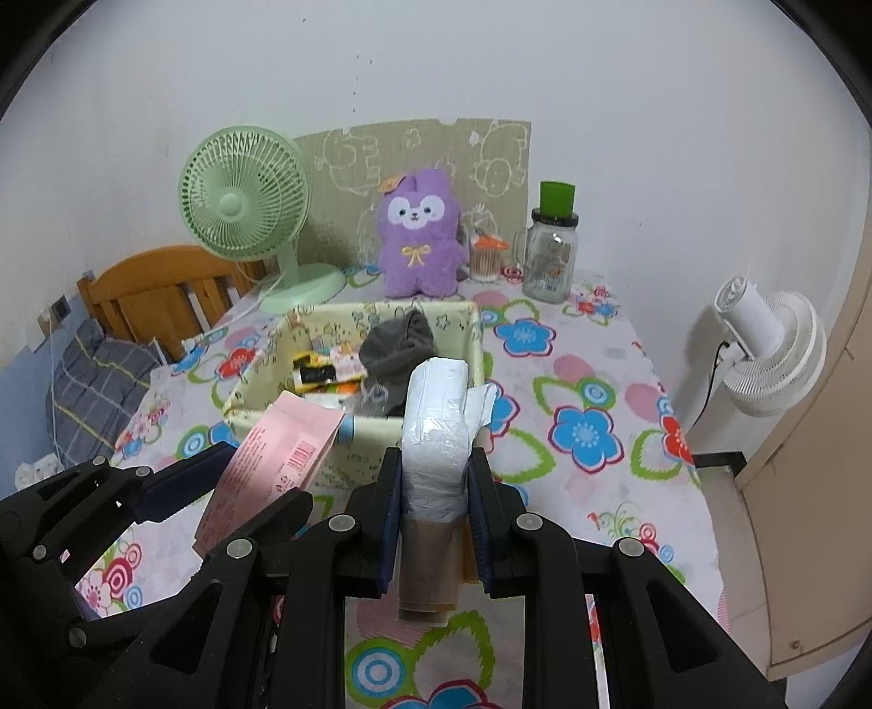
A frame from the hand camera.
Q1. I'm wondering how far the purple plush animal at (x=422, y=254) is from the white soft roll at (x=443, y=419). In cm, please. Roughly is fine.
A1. 43 centimetres.

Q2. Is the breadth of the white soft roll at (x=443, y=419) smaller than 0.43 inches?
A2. No.

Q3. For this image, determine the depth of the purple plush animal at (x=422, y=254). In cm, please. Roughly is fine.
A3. 49 centimetres.

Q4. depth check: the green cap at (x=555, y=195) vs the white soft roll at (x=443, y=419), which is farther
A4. The green cap.

